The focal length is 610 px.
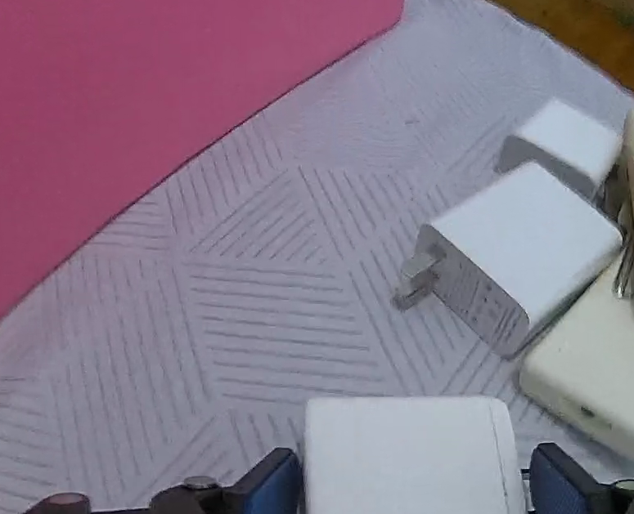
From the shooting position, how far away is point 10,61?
151mm

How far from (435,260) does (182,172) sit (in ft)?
0.37

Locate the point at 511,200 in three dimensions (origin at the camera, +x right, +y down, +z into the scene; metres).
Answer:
(0.068, -0.021, 0.208)

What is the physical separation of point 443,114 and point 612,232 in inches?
4.19

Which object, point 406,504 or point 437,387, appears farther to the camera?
point 437,387

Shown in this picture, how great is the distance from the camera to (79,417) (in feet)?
0.60

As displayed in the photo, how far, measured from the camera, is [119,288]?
215 mm

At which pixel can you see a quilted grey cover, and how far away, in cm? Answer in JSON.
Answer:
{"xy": [224, 280], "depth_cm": 21.7}

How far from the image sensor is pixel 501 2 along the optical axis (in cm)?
183.0

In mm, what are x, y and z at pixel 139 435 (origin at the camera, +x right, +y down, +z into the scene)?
(-57, 54, 180)

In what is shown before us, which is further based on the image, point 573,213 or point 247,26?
point 247,26

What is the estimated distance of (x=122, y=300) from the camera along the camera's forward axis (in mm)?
212

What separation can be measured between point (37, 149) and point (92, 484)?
10.4cm

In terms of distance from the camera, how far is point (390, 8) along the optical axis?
302 millimetres

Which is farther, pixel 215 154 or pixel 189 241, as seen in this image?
pixel 215 154

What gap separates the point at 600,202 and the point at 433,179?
0.07 m

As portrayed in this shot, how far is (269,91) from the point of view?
0.866ft

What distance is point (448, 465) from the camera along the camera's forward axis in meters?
0.13
